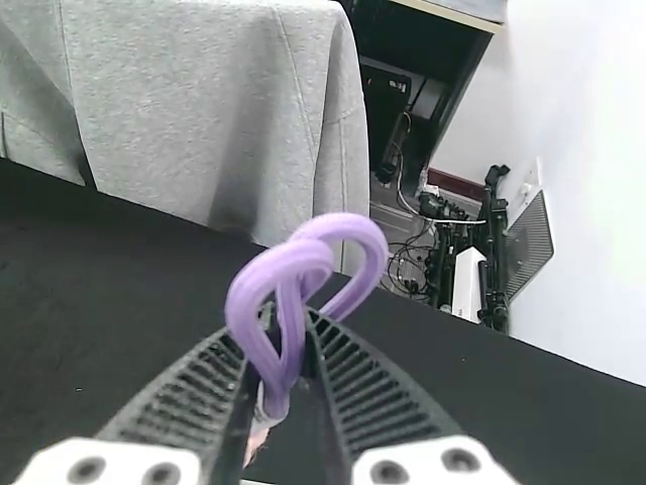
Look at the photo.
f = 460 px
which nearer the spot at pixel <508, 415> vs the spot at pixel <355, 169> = The spot at pixel <508, 415>.
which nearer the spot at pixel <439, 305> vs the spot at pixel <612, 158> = The spot at pixel <612, 158>.
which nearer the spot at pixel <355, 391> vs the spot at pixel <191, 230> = The spot at pixel <355, 391>.
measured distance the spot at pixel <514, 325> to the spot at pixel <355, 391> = 128.1 cm.
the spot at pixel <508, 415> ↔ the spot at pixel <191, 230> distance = 39.1 cm.
